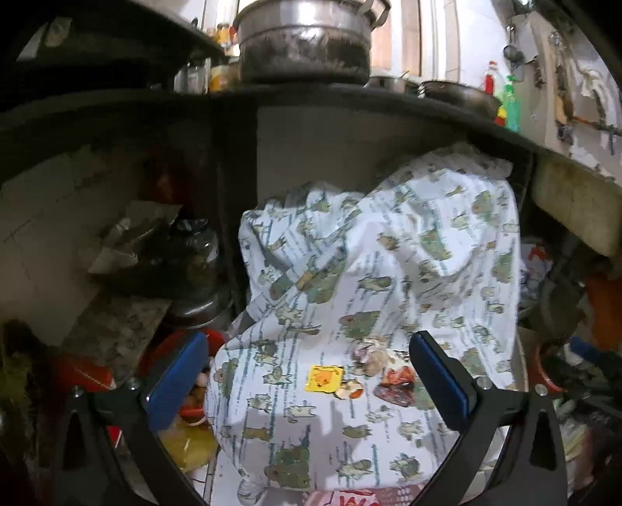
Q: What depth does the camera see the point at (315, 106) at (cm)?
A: ~59.0 cm
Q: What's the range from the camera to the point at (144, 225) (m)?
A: ~0.501 m
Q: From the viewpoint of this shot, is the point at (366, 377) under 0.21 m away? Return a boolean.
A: False
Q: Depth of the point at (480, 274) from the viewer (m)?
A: ~0.450 m
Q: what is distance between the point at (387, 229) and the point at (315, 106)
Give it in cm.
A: ~50.4 cm
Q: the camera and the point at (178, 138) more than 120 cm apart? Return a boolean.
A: False
